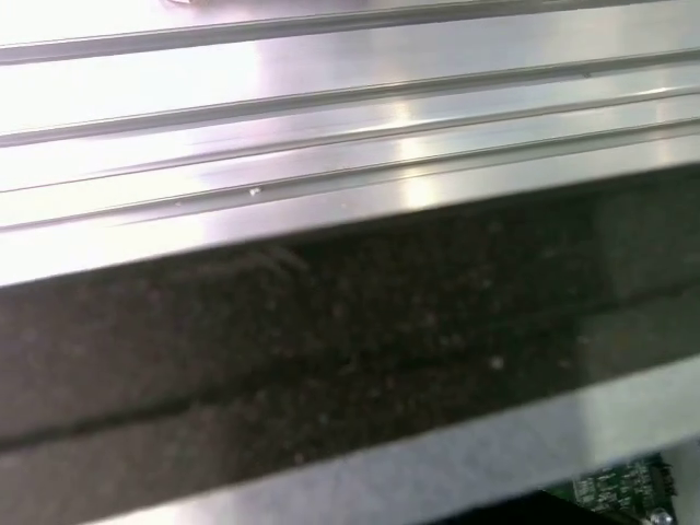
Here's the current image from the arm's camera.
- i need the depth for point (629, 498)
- That's 18.3 centimetres.
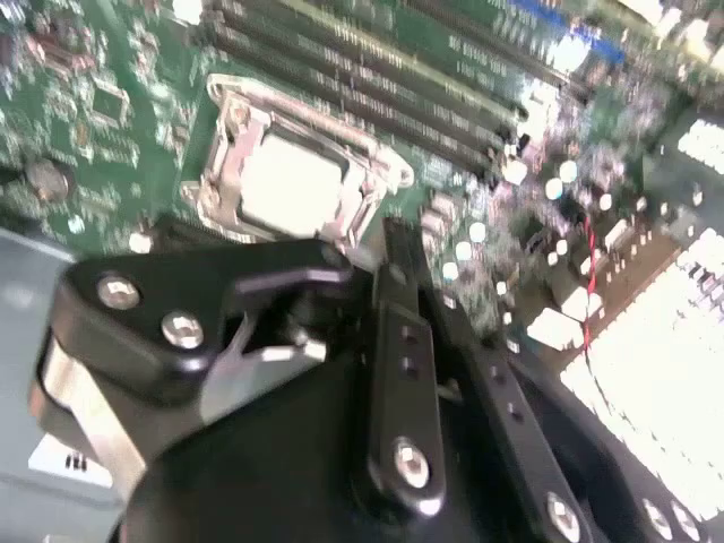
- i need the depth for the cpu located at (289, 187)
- That's 17.4 centimetres.
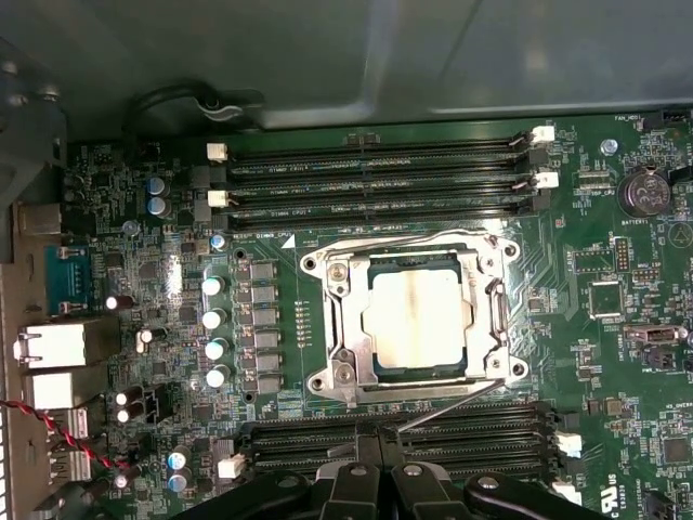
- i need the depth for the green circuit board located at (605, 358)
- That's 20.2 centimetres.
